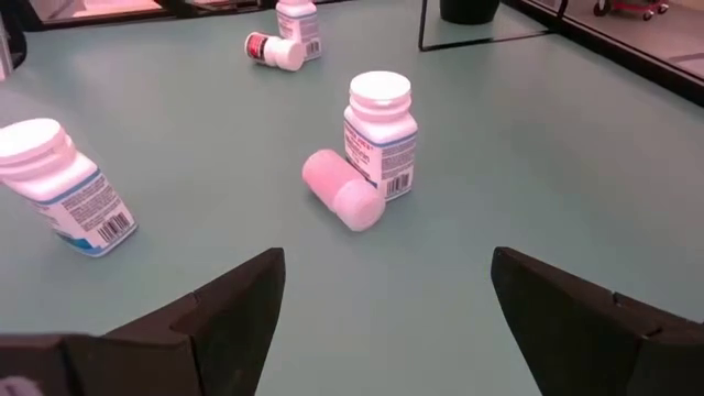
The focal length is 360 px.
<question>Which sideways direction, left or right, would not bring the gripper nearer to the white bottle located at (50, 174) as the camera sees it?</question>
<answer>Right</answer>
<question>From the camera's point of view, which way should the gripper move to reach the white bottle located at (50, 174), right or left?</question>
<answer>Left</answer>
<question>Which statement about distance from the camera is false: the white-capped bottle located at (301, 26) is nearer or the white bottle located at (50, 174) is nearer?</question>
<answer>The white-capped bottle is nearer</answer>
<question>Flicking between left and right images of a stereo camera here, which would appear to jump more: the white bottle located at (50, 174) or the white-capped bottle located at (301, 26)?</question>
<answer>The white bottle</answer>
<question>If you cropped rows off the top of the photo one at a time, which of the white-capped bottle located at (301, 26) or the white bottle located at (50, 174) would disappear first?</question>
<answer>The white-capped bottle</answer>
